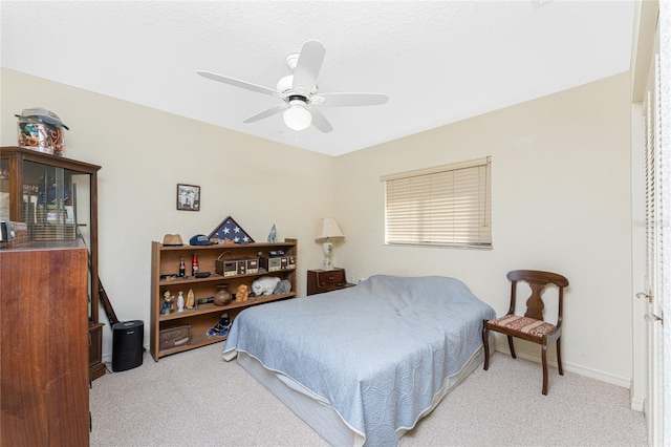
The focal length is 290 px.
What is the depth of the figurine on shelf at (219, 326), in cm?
328.9
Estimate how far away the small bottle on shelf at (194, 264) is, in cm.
312.9
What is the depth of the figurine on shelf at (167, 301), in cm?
297.3
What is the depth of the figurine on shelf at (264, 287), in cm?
357.6
